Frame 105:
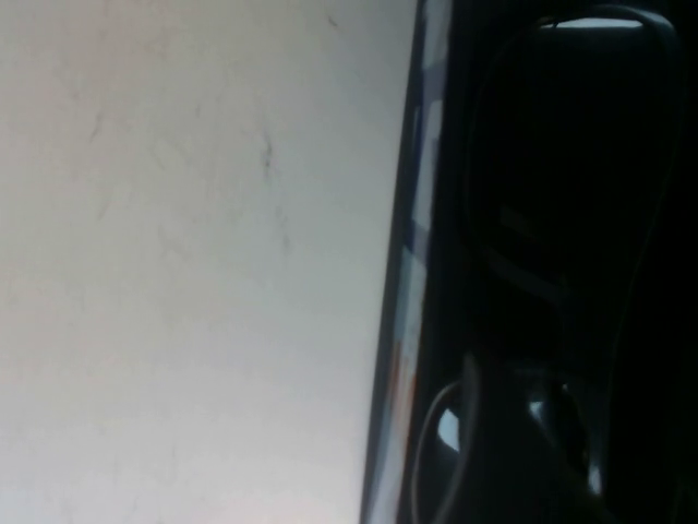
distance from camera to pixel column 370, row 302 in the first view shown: 17.5 cm
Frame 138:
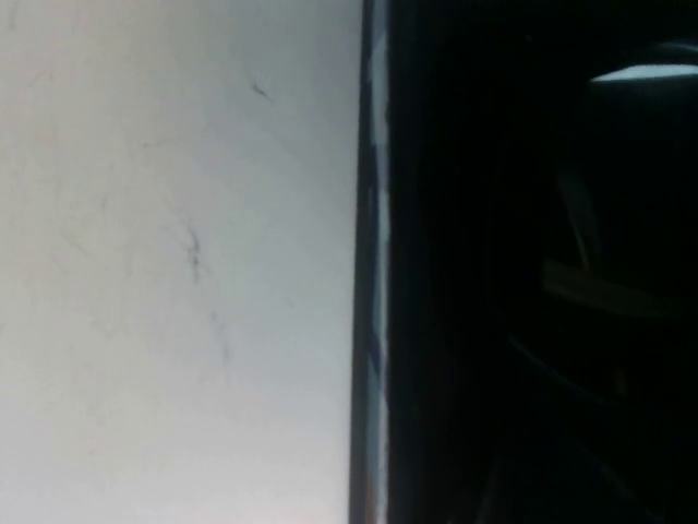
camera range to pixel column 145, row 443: 14.0 cm
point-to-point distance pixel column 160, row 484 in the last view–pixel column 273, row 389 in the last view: 3.2 cm
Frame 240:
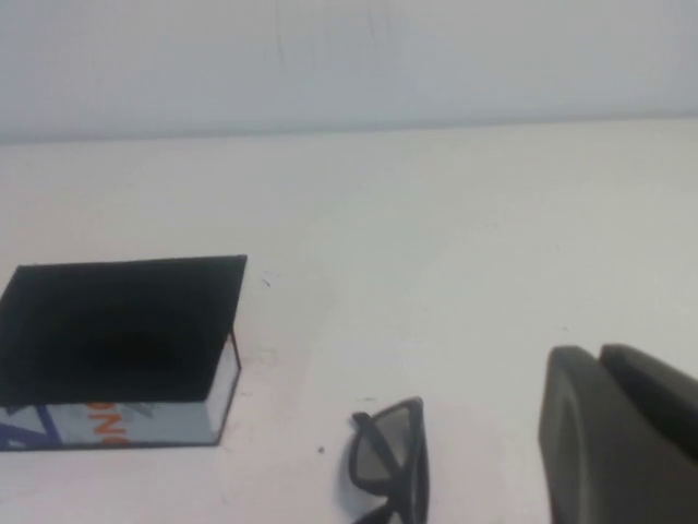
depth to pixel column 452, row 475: 35.8 cm
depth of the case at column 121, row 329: 42.0 cm
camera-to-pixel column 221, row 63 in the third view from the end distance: 16.1 cm
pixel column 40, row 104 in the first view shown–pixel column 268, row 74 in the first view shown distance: 5.5 cm
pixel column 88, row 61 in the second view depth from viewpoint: 12.7 cm
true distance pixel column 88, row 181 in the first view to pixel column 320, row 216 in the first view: 5.8 cm
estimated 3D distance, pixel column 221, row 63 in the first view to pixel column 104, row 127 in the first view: 3.3 cm
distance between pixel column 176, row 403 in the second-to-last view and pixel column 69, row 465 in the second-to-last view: 2.6 cm
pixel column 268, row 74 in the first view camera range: 16.2 cm
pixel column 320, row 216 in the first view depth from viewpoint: 16.9 cm
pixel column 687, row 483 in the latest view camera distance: 7.5 cm
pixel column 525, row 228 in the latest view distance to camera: 56.2 cm
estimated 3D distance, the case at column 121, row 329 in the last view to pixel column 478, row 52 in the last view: 43.6 cm
